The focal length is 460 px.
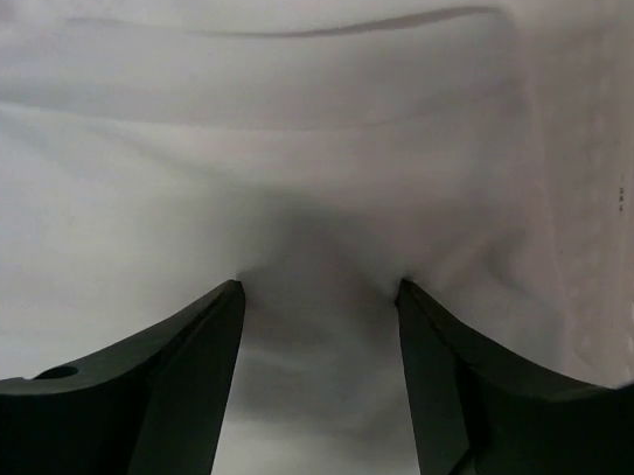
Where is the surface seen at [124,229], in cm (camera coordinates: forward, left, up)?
(14.8, 6.1, 0.3)

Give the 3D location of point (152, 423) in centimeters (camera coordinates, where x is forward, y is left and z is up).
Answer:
(7.8, 2.8, -3.2)

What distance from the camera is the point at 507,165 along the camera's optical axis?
13.4 centimetres

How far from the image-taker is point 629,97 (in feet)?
0.406

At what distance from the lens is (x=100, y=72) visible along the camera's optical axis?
0.133m

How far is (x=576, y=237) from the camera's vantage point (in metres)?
0.139

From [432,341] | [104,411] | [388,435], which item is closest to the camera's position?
[104,411]

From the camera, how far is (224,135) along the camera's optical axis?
13.7 centimetres

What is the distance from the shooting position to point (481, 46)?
124mm

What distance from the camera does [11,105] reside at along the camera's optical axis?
0.453 feet

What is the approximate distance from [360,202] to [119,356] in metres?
0.081

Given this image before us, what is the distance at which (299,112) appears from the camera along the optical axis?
133 mm

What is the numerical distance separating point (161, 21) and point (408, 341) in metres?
0.112

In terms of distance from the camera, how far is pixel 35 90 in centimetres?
13.6

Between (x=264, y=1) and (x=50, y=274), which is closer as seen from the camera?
(x=264, y=1)

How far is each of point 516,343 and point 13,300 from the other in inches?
6.80

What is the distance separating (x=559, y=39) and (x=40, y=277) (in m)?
0.176

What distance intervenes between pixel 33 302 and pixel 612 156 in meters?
0.192

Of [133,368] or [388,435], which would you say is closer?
[133,368]

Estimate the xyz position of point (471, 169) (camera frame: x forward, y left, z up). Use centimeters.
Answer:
(13.5, -4.6, 2.0)

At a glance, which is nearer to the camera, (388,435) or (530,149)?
(530,149)

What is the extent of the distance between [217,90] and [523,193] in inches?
3.77

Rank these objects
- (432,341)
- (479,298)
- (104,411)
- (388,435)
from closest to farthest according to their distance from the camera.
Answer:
(104,411) < (432,341) < (479,298) < (388,435)
